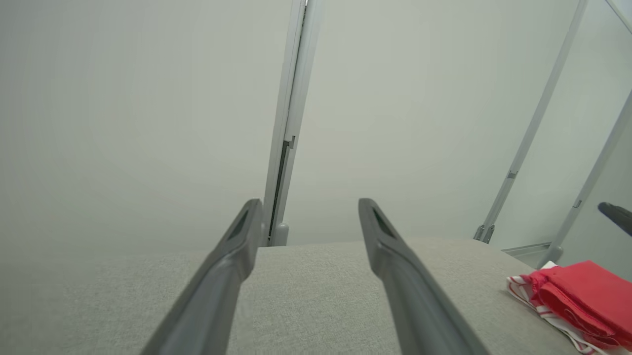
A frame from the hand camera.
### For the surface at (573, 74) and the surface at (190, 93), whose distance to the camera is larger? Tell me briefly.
The surface at (573, 74) is more distant.

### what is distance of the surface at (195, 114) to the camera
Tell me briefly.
Around 52.6 cm.

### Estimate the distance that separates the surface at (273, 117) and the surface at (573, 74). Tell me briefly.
Approximately 123.4 cm.

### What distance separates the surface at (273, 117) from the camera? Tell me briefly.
It's roughly 59.4 cm from the lens.

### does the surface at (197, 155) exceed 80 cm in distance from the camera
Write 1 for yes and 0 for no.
0

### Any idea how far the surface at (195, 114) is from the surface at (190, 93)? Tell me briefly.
It comes to 4.2 cm.

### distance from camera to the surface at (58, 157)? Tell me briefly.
The depth is 45.8 cm.

